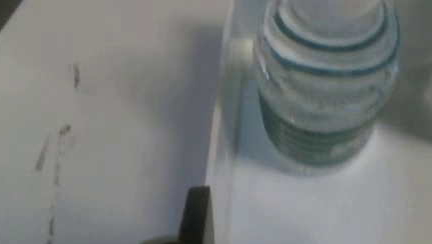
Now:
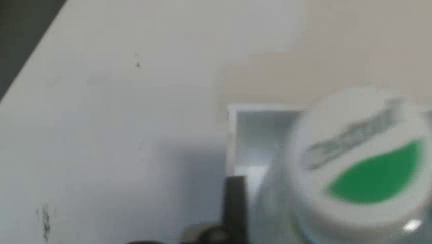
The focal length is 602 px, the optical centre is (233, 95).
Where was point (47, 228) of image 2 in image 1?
[77, 80]
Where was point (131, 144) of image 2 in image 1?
[148, 18]
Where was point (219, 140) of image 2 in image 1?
[224, 19]
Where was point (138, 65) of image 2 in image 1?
out of view
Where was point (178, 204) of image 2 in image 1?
[185, 68]
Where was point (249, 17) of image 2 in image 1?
out of view
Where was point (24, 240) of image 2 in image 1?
[57, 89]
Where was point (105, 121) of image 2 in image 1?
out of view
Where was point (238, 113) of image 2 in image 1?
out of view
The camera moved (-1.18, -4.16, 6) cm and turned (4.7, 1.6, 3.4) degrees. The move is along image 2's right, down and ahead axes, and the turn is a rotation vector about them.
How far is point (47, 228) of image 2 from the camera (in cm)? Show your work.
Match in image 1: (77, 80)
Lens distortion: small
With the camera's turn undone = (77, 80) rotated by (-4.7, -1.6, -3.4) degrees = (59, 139)
Disparity in y = 139 - 228 = -89 px
Pixels from centre = 139 - 95 = 44 px
Depth = (focal length * move down - pixels from centre * move ahead) / disparity = (602 * (-4.16) - 44 * 6) / (-89) = (-2504.32 - 264) / (-89) = -2768.32 / (-89) = 31.1 cm
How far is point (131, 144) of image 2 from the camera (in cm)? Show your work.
Match in image 1: (148, 18)
Lens distortion: small
With the camera's turn undone = (148, 18) rotated by (-4.7, -1.6, -3.4) degrees = (128, 73)
Disparity in y = 73 - 144 = -71 px
Pixels from centre = 73 - 95 = -22 px
Depth = (focal length * move down - pixels from centre * move ahead) / disparity = (602 * (-4.16) - (-22) * 6) / (-71) = (-2504.32 - (-132)) / (-71) = -2372.32 / (-71) = 33.4 cm
